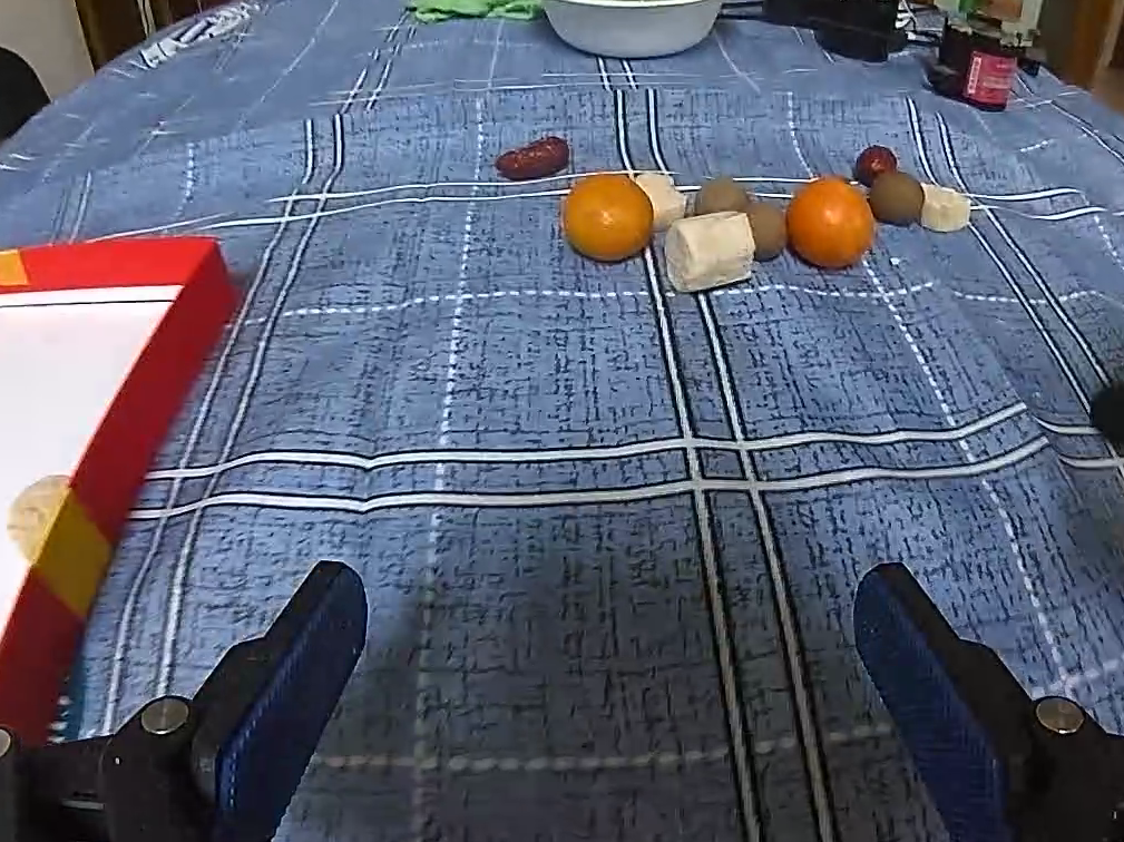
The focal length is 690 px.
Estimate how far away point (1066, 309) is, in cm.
23.6
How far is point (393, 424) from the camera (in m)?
0.196
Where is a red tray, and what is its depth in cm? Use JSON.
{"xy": [150, 378], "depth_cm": 18.1}
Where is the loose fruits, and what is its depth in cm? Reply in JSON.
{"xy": [713, 222], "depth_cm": 22.9}
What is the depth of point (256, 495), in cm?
17.4
